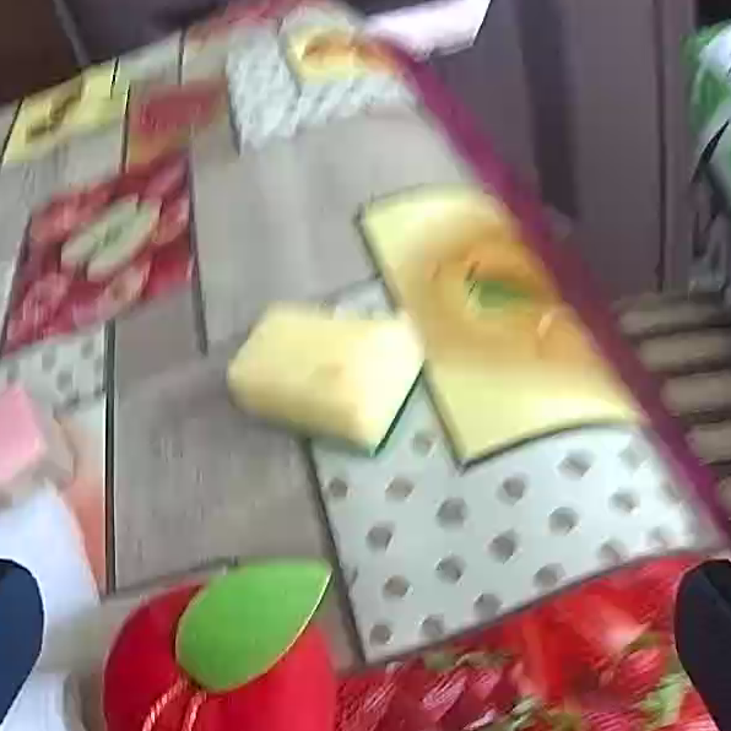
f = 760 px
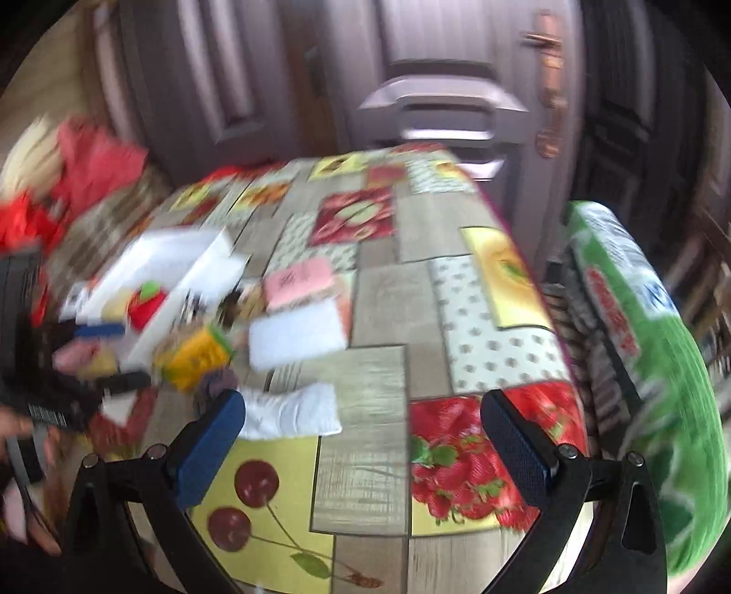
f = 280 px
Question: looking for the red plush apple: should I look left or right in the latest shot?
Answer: left

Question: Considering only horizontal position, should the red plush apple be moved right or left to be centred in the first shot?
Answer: right

